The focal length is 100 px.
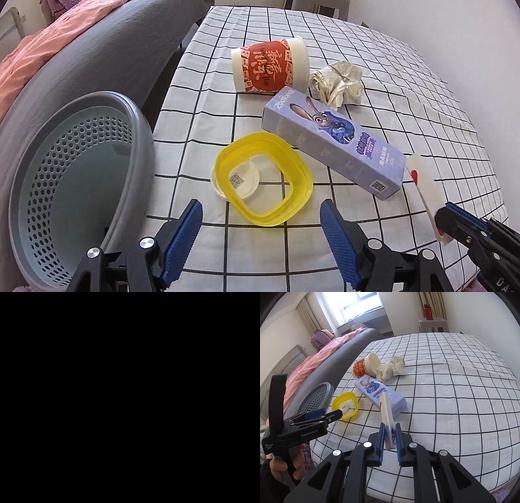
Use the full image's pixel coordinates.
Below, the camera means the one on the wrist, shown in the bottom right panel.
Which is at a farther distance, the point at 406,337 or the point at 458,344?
the point at 406,337

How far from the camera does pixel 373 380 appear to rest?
0.239 m

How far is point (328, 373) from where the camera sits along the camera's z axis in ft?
1.740

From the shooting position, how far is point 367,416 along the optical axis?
0.706 ft

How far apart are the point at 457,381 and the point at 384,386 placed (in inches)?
6.98

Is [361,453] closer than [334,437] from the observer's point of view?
Yes

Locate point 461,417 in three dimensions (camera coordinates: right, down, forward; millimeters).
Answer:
(132, 30, 149)

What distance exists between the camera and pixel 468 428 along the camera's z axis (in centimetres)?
13.1

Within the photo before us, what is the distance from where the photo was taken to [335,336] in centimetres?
180.5

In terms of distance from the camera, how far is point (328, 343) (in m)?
1.112

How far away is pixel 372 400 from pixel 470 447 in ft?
0.675

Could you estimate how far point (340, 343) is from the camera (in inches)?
27.82

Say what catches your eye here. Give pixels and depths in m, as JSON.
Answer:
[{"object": "white playing card pack", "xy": [388, 417], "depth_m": 0.124}]

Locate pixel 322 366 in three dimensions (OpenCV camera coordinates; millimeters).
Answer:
(-472, -241, 545)

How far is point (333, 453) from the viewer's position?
6.1 centimetres

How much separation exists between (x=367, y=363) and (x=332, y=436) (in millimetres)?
211

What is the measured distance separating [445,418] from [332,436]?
0.253m
